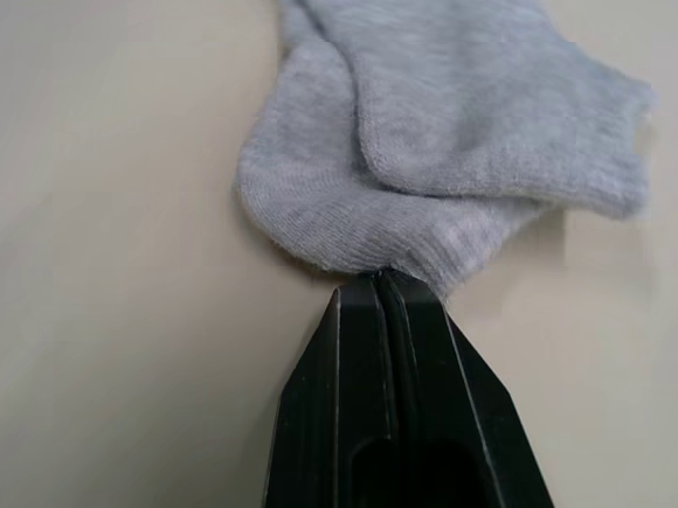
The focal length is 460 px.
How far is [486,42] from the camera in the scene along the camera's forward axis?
0.417ft

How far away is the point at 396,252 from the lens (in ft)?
0.30

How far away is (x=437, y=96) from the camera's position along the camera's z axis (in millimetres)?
117

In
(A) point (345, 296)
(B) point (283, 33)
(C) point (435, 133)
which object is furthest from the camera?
(B) point (283, 33)

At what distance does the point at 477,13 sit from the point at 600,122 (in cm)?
5.8

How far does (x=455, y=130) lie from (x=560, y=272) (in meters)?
0.04

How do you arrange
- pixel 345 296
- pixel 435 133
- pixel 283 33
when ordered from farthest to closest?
pixel 283 33 > pixel 435 133 > pixel 345 296

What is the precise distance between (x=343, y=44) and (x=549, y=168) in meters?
0.07

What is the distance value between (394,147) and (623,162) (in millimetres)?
49

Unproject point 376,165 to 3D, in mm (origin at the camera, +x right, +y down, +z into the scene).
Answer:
(9, -20, 103)

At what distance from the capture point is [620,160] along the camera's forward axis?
0.306 ft

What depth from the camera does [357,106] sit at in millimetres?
117

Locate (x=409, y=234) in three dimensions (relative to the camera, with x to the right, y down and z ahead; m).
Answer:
(0.014, -0.004, 0.090)

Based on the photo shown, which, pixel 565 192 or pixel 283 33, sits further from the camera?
pixel 283 33

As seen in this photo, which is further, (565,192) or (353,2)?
(353,2)

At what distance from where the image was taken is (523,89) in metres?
0.11

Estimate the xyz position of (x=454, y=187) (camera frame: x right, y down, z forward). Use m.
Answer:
(0.024, -0.014, 0.095)

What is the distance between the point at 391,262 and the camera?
92 mm

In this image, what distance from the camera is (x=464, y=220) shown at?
0.298 feet

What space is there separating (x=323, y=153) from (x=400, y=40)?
0.05m

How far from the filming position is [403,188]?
0.10 m

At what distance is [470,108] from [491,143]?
2.0 centimetres
